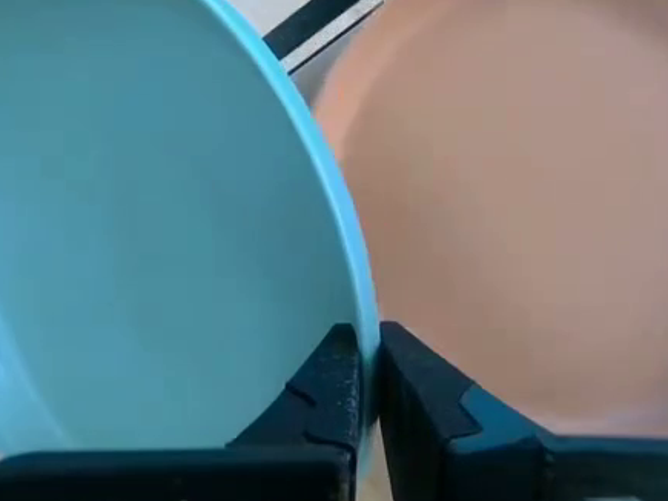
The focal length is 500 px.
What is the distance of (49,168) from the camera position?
0.16 metres

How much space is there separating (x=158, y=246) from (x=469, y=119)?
0.13 meters

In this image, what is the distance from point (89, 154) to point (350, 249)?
0.10m

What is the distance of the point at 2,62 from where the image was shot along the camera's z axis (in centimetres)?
14.7

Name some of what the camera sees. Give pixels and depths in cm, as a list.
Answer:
- pink-orange plate (573, 183): 19.8 cm

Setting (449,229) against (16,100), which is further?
(449,229)

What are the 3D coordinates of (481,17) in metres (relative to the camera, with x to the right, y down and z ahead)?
(0.059, -0.093, 0.202)

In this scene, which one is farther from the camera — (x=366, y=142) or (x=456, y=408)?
(x=366, y=142)

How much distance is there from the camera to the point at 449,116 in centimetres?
20.5

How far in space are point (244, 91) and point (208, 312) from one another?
0.213ft

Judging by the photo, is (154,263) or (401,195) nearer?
(154,263)

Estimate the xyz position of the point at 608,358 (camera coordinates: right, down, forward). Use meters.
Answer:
(0.108, 0.043, 0.196)

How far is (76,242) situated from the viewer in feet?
0.55

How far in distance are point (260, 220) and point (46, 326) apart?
0.11 metres

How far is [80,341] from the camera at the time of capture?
0.17 meters

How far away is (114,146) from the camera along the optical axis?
0.15 m

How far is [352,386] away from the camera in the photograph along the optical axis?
0.07 m

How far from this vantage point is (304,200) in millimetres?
115
